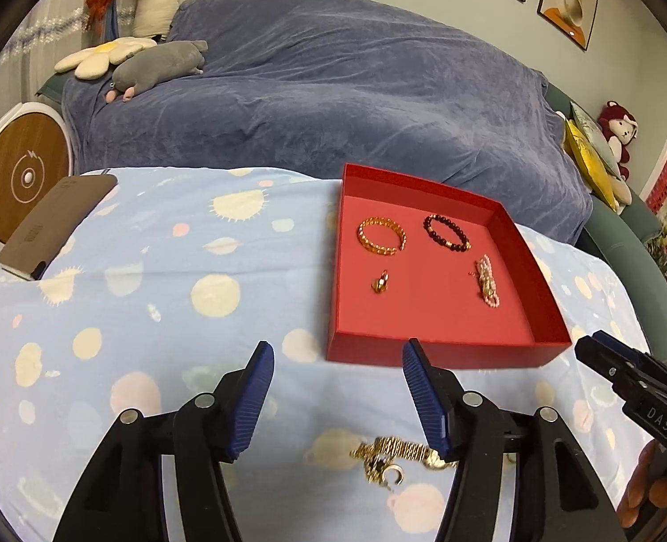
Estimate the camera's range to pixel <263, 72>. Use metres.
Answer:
Roughly 0.865 m from the viewpoint.
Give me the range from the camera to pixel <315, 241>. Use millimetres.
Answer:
The camera is 290 mm from pixel <315, 241>.
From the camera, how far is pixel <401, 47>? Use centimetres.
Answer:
Roughly 85.7 cm.
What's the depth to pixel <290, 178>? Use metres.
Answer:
About 0.369 m.
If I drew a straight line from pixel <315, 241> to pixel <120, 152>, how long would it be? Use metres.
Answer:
I get 0.891 m.
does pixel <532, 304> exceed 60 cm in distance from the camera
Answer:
No
